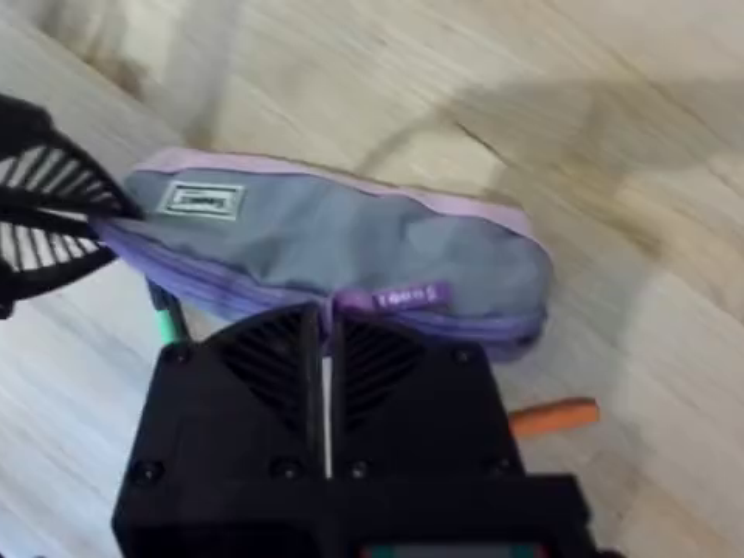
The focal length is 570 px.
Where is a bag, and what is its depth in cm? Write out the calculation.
Pixel: (267, 233)
Edge pixels: (110, 218), (548, 282)
Apparent size = sqrt((548 - 110)**2 + (282 - 218)**2) = 443 px
Actual size ~ 19.1 cm
Distance from the camera = focal length * actual size / apparent size = 570 * 19.1 / 443 = 24.6 cm
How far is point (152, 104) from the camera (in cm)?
32.7
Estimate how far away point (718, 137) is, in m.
0.261
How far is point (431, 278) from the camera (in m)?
0.220
